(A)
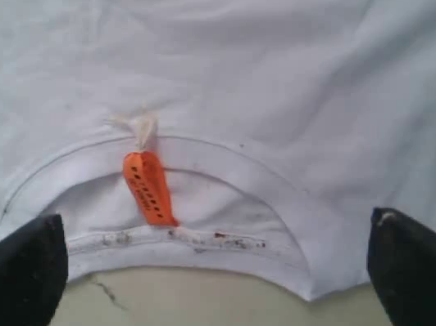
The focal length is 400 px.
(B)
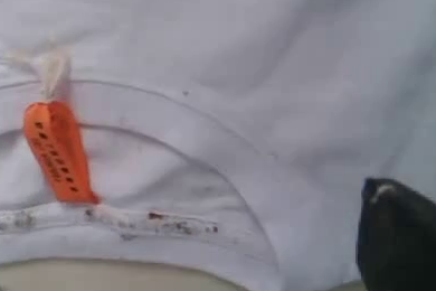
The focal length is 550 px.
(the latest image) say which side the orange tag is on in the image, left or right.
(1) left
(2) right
1

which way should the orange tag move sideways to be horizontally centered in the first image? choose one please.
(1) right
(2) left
1

